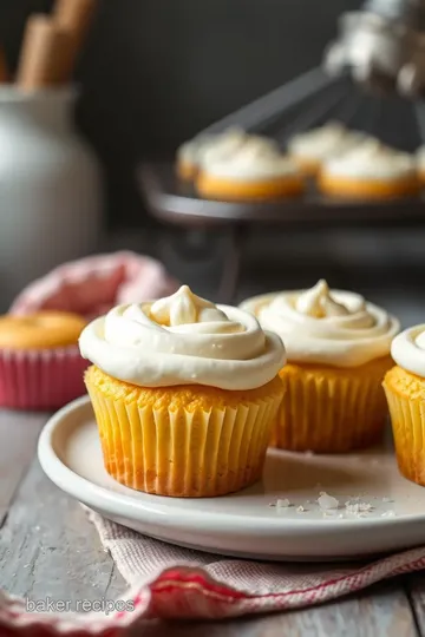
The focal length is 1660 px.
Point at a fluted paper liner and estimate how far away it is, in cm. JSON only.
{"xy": [183, 446], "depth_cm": 60.5}
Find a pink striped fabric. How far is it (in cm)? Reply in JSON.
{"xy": [97, 284], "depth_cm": 86.2}
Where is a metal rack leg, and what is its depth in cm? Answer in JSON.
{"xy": [230, 266], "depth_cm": 93.8}
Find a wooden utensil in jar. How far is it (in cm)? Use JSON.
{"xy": [41, 53], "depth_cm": 97.6}
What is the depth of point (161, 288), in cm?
83.6
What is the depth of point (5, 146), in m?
0.998
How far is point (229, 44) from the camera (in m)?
1.143
